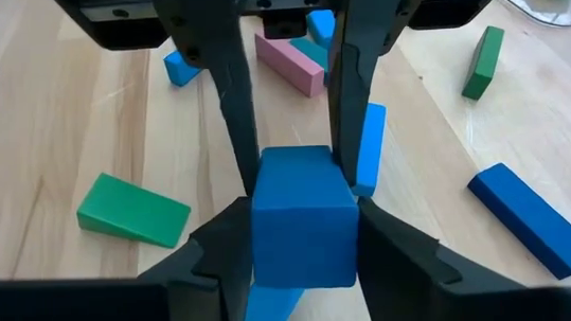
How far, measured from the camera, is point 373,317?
0.089 m

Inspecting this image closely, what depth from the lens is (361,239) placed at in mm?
94

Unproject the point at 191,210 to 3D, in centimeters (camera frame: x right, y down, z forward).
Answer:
(-6.2, 3.3, 22.4)

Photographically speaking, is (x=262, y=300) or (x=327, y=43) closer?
(x=262, y=300)

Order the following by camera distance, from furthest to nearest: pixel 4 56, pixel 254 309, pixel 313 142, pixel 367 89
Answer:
pixel 4 56 > pixel 313 142 > pixel 254 309 > pixel 367 89

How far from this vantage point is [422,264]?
6.6cm

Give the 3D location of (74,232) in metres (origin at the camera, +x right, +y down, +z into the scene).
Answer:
(-0.135, 0.046, 0.214)

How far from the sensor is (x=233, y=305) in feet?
0.227

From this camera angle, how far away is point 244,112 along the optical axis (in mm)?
124

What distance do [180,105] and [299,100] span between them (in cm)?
9.8

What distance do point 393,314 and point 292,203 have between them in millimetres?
36

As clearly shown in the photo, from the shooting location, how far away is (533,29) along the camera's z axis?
1.145 feet

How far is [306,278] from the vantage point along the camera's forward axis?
9.8 cm

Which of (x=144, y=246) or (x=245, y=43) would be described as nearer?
(x=144, y=246)

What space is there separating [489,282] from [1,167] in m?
0.303

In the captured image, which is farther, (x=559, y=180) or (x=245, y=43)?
(x=245, y=43)

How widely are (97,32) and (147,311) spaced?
153 mm

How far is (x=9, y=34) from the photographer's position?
336 millimetres

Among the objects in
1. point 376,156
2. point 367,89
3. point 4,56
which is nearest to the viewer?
point 367,89

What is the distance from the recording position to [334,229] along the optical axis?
9.5cm

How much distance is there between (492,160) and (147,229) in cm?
24.2

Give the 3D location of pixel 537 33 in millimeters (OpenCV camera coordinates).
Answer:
(252, -127, 345)

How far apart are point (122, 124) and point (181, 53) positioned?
0.150m
